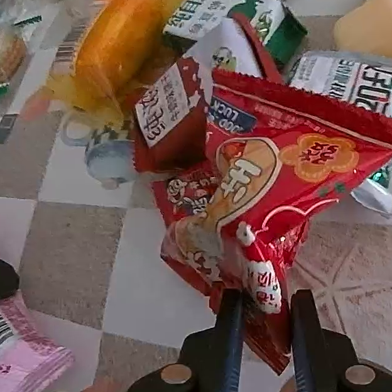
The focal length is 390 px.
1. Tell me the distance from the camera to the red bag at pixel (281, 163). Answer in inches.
About 4.3 in.
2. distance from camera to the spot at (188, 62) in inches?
About 6.4 in.
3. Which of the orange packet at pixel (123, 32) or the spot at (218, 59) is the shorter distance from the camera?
The spot at (218, 59).
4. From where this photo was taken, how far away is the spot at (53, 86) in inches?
About 8.5 in.
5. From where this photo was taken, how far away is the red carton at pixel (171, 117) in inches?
About 6.6 in.
